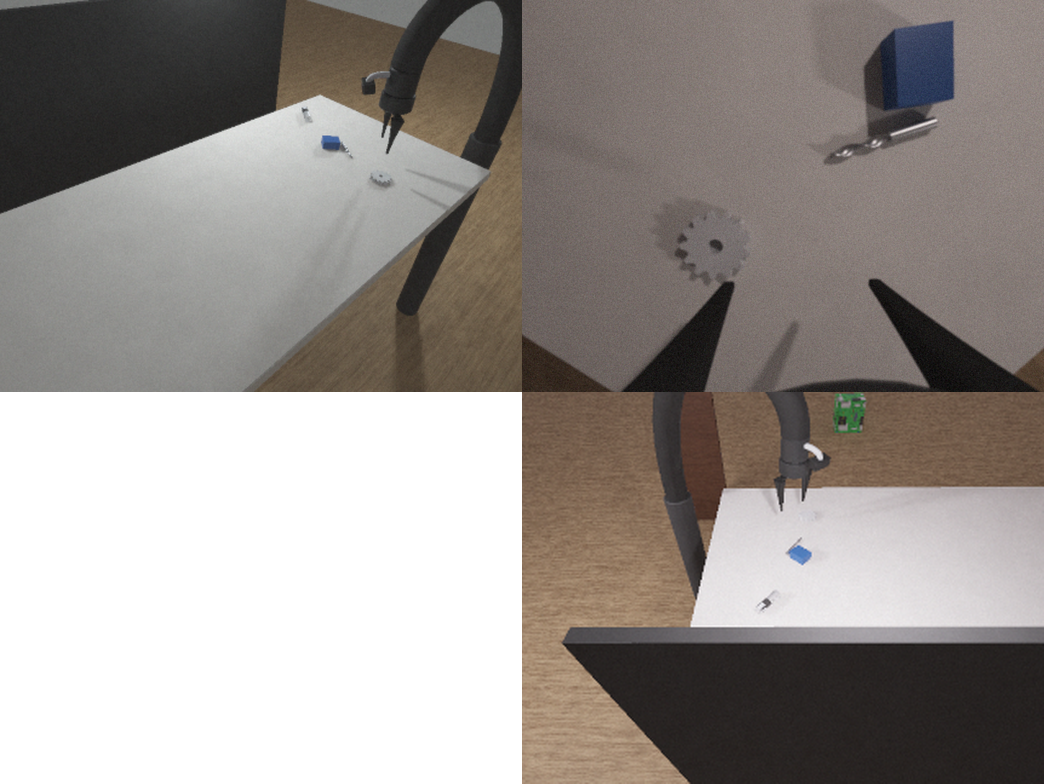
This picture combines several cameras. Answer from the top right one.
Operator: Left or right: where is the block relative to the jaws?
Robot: Right
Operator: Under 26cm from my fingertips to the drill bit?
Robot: Yes
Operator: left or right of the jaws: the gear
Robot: Left
